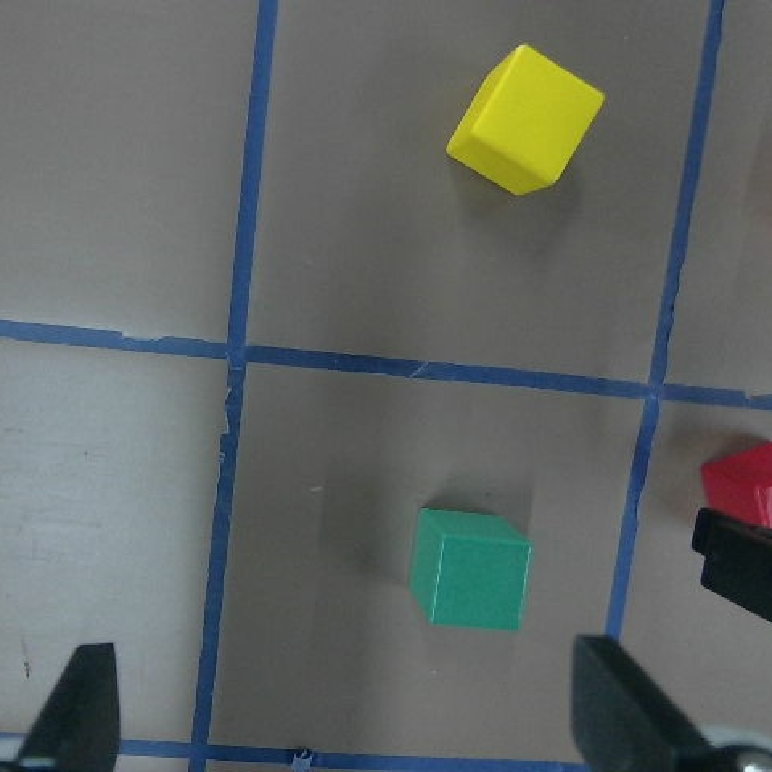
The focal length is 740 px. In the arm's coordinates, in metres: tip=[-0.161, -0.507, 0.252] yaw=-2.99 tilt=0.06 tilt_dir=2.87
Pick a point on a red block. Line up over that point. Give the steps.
Red block: at (747, 483)
Where the gripper would land: (276, 430)
Offset right in the image ≈ 0.255 m
Offset up in the image ≈ -0.028 m
Image right, in the arm's axes = (cos(yaw), sin(yaw)) = (cos(-2.99), sin(-2.99)) = (-0.989, -0.151)
Image up, in the arm's axes = (-sin(yaw), cos(yaw)) = (0.151, -0.989)
Move = offset right · image right + offset up · image up = 0.255 · (-0.989, -0.151) + (-0.028) · (0.151, -0.989) = (-0.256, -0.011) m
New position = tip + move = (-0.161, -0.507) + (-0.256, -0.011) = (-0.417, -0.518) m
Length of the move = √((-0.256)² + (-0.011)²) = 0.256 m
Lined up before moving (within 0.02 m)? 0.256 ≥ 0.02, so no
